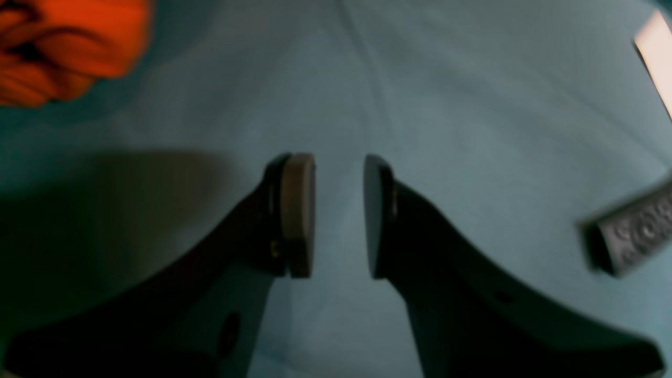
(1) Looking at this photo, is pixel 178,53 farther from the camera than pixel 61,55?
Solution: yes
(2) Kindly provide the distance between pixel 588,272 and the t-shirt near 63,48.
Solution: 13.1 inches
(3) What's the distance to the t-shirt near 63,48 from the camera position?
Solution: 4.6 inches
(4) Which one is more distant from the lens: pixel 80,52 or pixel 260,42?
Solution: pixel 260,42
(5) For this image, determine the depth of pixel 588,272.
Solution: 8.2 inches
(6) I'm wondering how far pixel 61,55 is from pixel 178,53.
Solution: 2.1 inches
